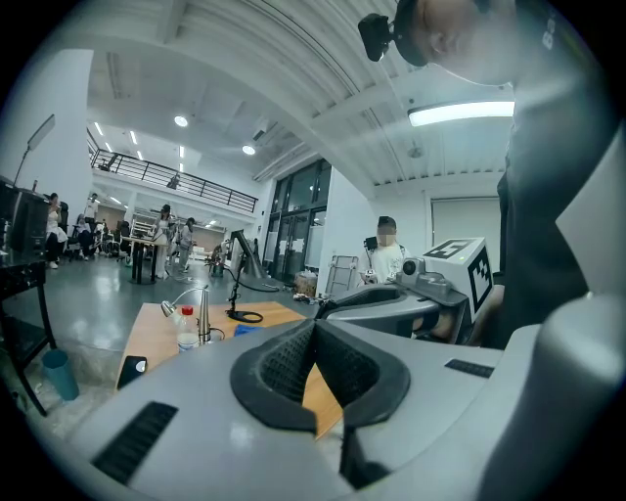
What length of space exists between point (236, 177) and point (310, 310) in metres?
5.026

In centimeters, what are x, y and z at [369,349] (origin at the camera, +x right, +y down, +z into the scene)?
(2.8, 5.0, 6.4)

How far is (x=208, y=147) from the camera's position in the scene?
3530 millimetres

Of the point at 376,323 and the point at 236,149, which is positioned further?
the point at 236,149

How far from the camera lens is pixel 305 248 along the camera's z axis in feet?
13.109

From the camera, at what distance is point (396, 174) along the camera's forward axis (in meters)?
2.299

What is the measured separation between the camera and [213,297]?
6.722 ft

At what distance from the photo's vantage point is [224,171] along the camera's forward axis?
427.8cm

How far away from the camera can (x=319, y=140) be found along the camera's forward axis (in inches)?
63.75

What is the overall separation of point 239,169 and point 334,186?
3.657 m

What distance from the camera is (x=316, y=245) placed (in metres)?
3.850

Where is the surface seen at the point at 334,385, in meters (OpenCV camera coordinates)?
(0.013, 0.090, 0.077)

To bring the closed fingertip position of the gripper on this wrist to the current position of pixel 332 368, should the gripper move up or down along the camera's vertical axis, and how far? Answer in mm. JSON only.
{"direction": "down", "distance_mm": 24}

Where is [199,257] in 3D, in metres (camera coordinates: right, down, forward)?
(-3.748, 0.260, 4.104)

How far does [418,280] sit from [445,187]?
310.3 cm

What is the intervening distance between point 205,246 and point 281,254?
2809mm

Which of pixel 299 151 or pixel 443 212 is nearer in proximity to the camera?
pixel 443 212

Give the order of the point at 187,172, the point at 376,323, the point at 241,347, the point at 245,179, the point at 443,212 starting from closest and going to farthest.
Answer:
the point at 241,347
the point at 376,323
the point at 443,212
the point at 187,172
the point at 245,179

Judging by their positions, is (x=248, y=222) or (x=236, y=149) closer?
(x=236, y=149)

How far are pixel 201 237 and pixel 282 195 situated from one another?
323.3cm

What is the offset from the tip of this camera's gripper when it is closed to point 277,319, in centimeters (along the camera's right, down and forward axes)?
(-24.7, 40.0, 78.3)

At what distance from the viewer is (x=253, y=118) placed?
2882 mm

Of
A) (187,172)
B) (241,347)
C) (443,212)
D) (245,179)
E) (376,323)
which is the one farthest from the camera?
(245,179)

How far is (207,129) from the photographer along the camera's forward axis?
2.935 meters

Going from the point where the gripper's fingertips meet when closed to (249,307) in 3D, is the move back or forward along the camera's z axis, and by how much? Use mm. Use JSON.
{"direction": "forward", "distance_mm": 860}

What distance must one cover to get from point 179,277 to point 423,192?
16.867 feet

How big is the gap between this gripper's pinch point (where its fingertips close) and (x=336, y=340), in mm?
32
